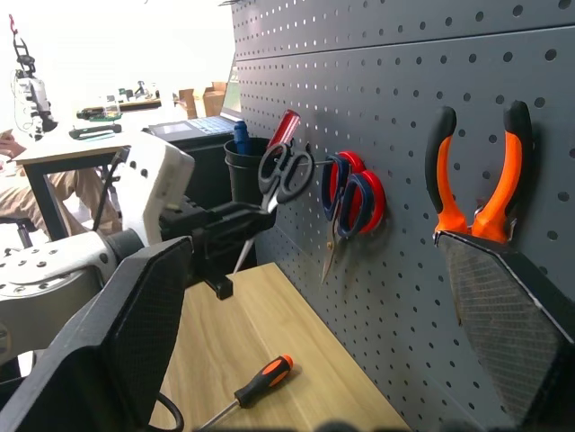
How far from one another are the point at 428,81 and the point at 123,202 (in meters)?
0.235

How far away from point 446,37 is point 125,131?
1.280m

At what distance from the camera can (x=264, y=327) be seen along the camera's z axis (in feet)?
1.790

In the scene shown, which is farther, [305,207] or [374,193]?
[305,207]

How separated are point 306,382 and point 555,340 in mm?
430

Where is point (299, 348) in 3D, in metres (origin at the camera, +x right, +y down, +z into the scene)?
(0.022, 0.186, 0.500)

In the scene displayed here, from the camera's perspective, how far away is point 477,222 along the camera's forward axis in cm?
22.6

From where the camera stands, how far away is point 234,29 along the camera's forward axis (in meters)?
0.636

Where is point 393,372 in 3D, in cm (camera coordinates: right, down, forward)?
(12.1, 17.2, 39.2)

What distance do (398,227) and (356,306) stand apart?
0.489ft

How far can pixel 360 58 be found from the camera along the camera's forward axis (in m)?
0.322

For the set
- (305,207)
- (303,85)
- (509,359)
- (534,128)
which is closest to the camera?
(509,359)

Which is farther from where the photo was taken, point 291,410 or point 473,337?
point 291,410

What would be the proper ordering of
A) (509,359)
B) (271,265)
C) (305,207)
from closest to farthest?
(509,359)
(305,207)
(271,265)

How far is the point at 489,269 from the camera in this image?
79 mm

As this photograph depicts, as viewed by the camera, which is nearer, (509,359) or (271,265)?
(509,359)

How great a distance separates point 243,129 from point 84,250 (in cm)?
28.3

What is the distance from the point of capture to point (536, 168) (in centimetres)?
20.3

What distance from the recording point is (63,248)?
0.232 meters

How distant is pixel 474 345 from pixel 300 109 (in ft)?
1.344

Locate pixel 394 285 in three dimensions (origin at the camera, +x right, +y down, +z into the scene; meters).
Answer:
(0.110, 0.068, 0.351)

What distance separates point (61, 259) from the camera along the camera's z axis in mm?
223

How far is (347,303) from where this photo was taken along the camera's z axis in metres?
0.458
